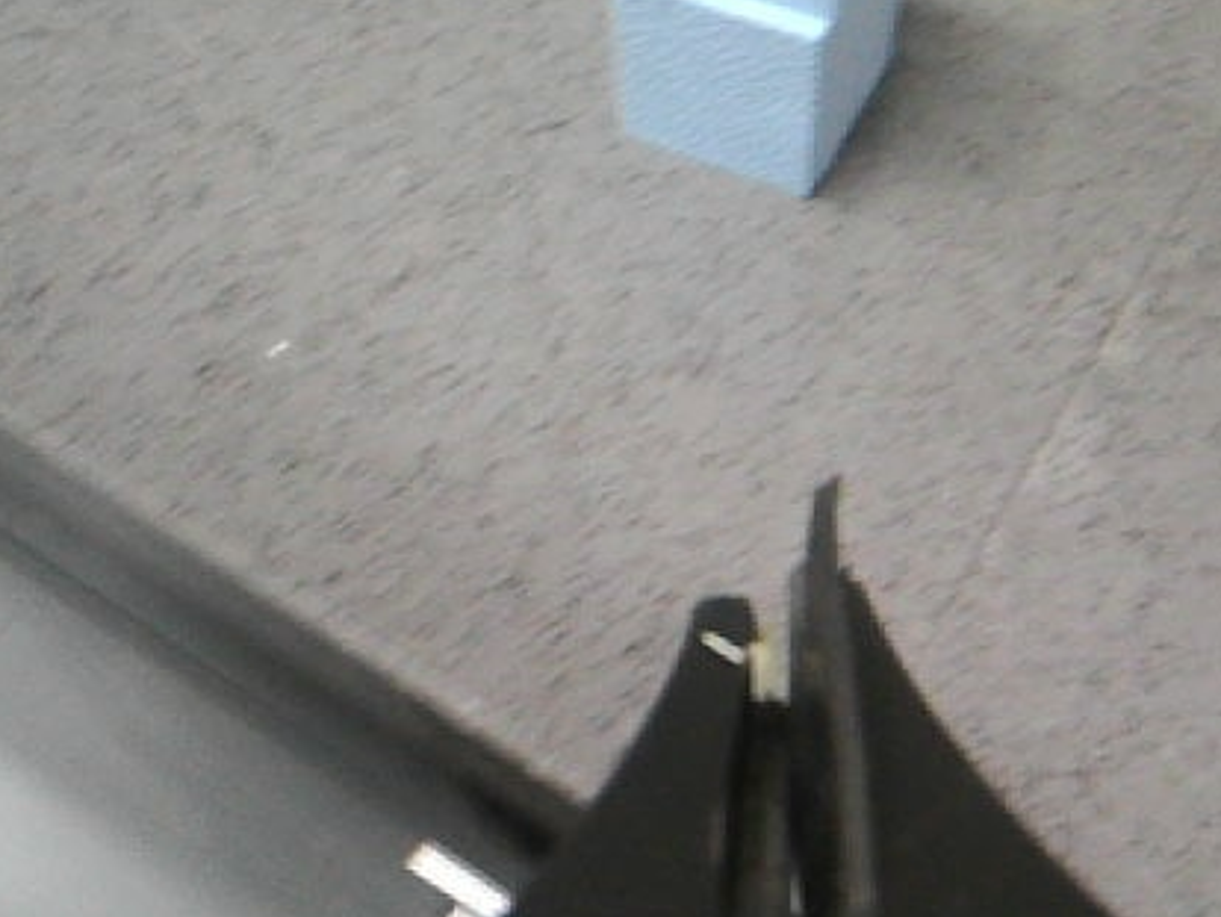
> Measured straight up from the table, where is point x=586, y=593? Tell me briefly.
It's 0.0 inches up.
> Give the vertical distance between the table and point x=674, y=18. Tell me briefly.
Its height is 2.0 inches.
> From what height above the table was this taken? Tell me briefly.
The camera is at 11.9 inches.
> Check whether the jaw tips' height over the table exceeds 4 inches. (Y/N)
Y
